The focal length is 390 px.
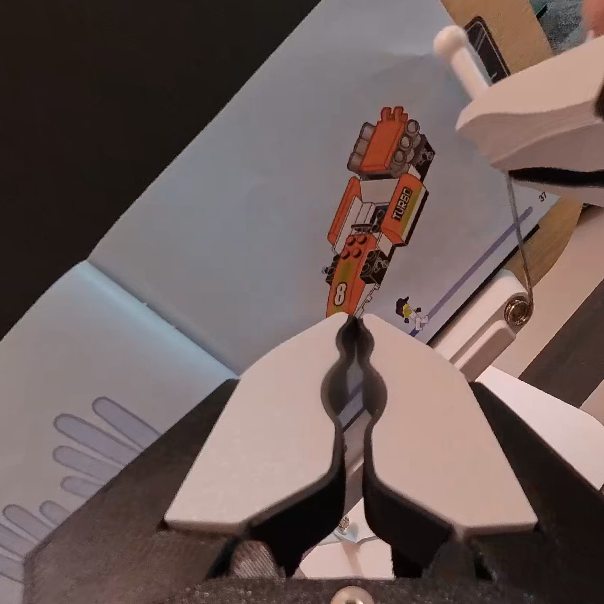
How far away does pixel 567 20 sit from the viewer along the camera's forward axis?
64.15 inches

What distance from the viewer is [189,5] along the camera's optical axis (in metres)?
0.115

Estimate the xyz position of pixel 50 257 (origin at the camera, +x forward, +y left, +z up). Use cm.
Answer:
(12.0, 6.7, 1.0)

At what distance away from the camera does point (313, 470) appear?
0.069 m

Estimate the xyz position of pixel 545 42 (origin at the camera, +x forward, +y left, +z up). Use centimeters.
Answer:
(13.9, -8.9, 9.2)

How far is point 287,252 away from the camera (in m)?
0.130

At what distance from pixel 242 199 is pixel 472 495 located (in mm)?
102

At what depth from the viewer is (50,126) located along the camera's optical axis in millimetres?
113

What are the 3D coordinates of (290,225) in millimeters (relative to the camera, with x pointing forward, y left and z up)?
(129, 2, 23)

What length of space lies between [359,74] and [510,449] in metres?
0.116

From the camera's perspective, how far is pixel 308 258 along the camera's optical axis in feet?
0.432

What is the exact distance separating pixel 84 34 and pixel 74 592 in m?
0.121

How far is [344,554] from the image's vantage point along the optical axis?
0.281 metres

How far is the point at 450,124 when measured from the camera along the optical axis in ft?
0.441

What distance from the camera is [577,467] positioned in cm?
22.0
